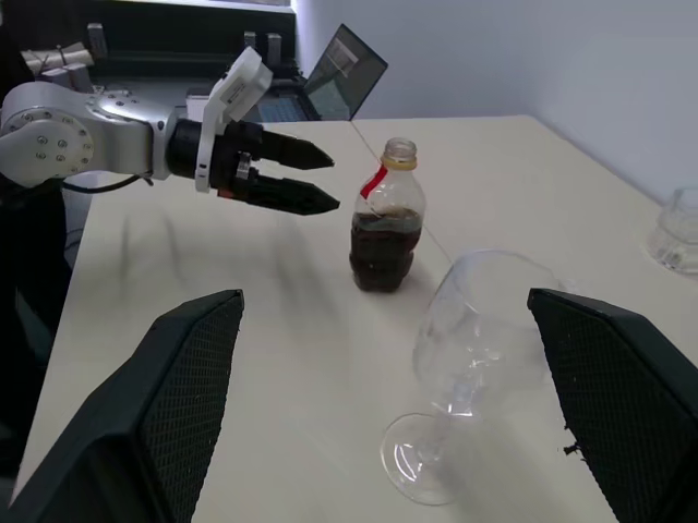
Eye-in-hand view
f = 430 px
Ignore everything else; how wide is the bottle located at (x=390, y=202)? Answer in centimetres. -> That'd be about 6 cm.
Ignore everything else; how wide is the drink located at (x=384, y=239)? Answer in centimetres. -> That'd be about 6 cm.
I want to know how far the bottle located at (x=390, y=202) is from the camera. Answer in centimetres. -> Depth: 37 cm.
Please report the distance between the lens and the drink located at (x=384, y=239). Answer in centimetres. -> Estimated at 39 cm.
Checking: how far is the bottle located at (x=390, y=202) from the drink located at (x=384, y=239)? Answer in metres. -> Just about 0.04 m.
